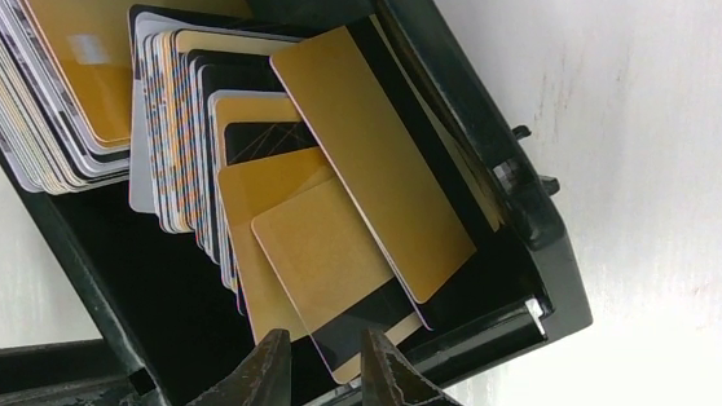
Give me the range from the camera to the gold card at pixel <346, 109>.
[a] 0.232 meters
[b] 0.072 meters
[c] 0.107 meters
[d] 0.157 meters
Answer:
[d] 0.157 meters
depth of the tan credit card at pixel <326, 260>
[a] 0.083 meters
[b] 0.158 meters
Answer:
[b] 0.158 meters
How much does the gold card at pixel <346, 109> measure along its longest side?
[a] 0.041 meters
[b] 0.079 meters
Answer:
[b] 0.079 meters
